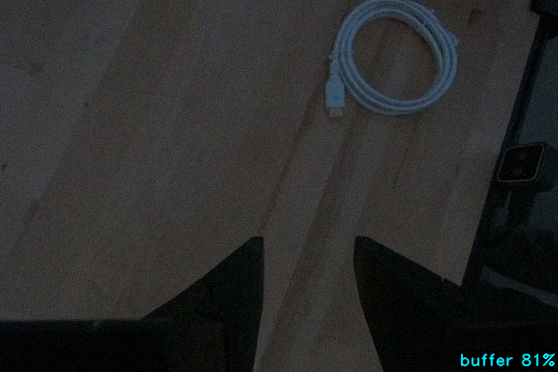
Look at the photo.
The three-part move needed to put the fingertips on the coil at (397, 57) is 12cm to the right, 7cm up and 30cm forward.
